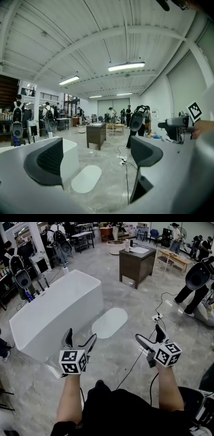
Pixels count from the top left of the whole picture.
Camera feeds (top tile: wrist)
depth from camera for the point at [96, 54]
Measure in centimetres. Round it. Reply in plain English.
The point at [96, 54] has a depth from the camera of 152 centimetres.
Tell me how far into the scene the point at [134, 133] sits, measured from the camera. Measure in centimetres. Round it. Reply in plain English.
Seen from the camera, the point at [134, 133] lies at a depth of 168 centimetres.
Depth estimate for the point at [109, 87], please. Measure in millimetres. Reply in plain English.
The point at [109, 87] has a depth from the camera of 4175 millimetres.
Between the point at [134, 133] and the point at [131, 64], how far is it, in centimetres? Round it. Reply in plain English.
As the crow flies, the point at [131, 64] to the point at [134, 133] is 199 centimetres.
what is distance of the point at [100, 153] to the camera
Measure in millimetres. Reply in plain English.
From the viewpoint of this photo, the point at [100, 153] is 1476 millimetres away.
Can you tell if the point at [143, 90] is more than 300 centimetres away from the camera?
yes
